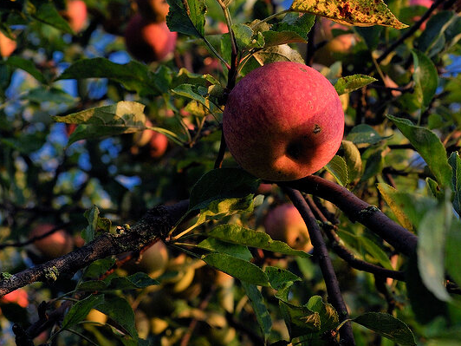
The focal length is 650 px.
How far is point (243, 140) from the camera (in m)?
0.418
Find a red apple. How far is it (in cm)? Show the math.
Position in the image: (283, 121)
Edge pixels: (226, 142), (340, 101)
Apparent size = √((340 - 226)² + (142 - 101)²) = 121 px
Actual size ≈ 7.8 cm
Depth = focal length · actual size / apparent size = 650 · 7.8 / 121 = 41.9 cm
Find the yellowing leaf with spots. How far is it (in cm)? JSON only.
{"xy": [345, 6], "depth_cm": 40.3}
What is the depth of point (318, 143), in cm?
42.5
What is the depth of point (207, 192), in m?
0.440
